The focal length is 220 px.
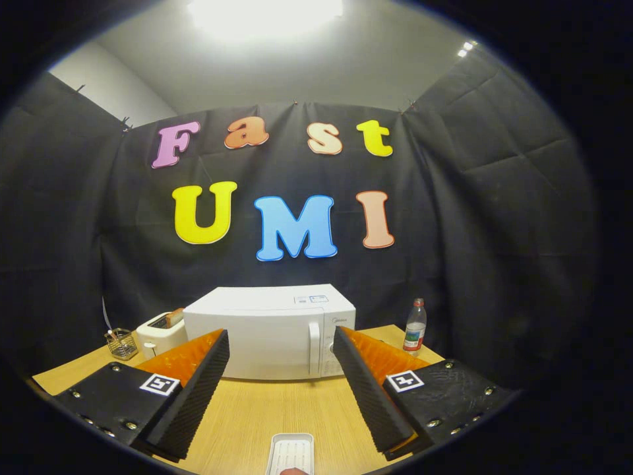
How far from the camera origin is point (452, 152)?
2.531 feet

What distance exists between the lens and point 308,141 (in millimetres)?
990

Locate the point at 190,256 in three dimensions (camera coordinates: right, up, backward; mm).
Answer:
(-548, -95, -825)

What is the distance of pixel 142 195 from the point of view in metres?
0.803

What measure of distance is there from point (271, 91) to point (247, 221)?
1.971 m

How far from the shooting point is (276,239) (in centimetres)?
90.1

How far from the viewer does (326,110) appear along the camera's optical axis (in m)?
1.054

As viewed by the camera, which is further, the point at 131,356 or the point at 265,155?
the point at 265,155

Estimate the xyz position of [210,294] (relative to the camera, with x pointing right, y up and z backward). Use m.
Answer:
(-0.311, -0.196, -0.568)

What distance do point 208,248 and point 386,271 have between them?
80.6 cm

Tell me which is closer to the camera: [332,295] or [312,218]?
[332,295]

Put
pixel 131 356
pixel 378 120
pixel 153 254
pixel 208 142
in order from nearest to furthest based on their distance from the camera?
pixel 131 356, pixel 153 254, pixel 208 142, pixel 378 120

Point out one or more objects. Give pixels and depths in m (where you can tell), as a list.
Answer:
- little wire basket [122,343]
- white microwave [266,340]: 0.420 m
- white tray [290,452]
- clear bottle [415,326]
- small white toaster [159,331]: 0.406 m

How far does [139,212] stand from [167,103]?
87.75 inches

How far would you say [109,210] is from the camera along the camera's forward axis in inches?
27.93

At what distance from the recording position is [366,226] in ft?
3.179

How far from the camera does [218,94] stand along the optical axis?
174.4 centimetres

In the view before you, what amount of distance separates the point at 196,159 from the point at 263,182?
0.388m
